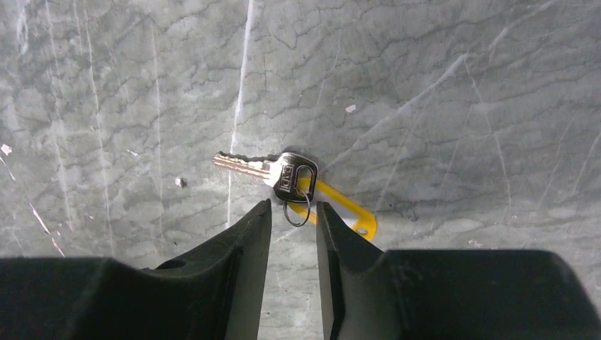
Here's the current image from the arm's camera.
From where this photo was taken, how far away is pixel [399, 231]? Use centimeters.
15.1
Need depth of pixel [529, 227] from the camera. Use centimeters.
13.7
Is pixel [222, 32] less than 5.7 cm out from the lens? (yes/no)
No.
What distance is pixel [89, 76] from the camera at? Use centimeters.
14.7
